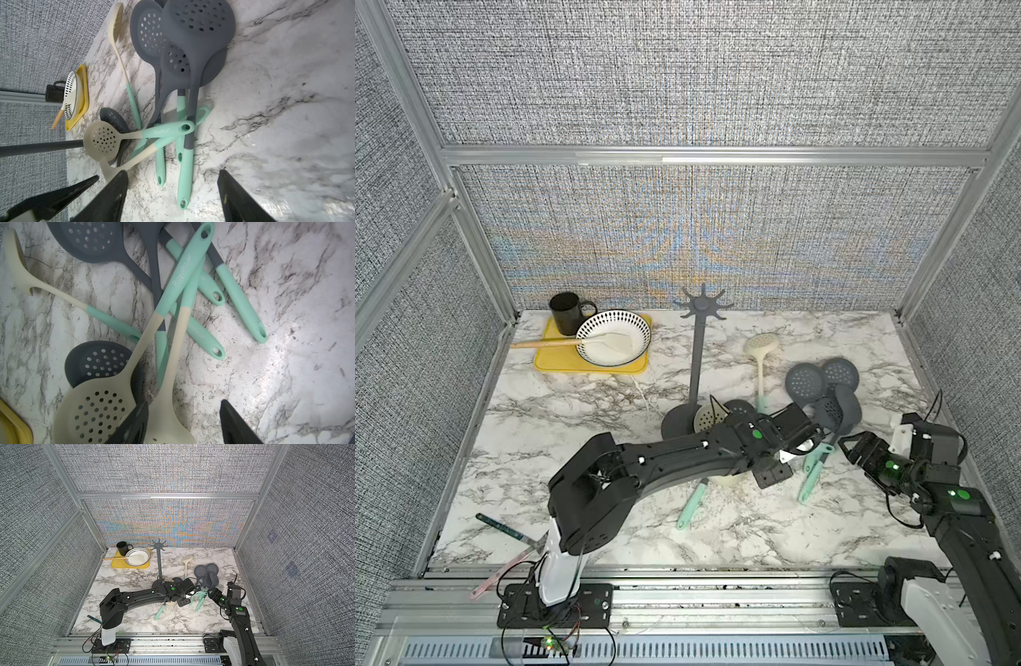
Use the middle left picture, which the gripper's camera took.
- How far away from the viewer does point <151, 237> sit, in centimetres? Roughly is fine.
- Approx. 15 cm
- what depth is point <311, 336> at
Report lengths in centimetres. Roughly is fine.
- Approx. 14 cm
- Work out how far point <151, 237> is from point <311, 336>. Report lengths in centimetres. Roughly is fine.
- Approx. 22 cm
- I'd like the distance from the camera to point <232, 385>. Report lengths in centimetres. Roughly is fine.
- Approx. 17 cm
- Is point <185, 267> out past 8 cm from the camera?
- Yes
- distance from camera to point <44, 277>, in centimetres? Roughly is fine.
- Approx. 24 cm
